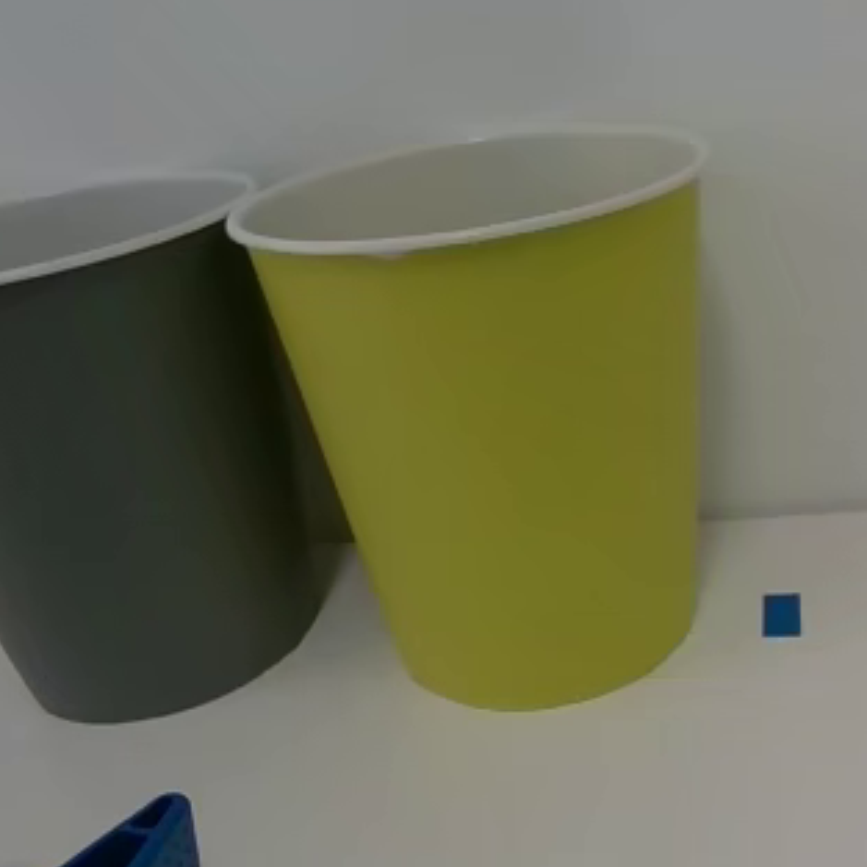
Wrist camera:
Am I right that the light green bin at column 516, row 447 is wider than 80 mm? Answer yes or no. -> yes
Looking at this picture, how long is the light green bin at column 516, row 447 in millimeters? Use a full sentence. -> Tip to tip, the light green bin at column 516, row 447 measures about 282 mm.
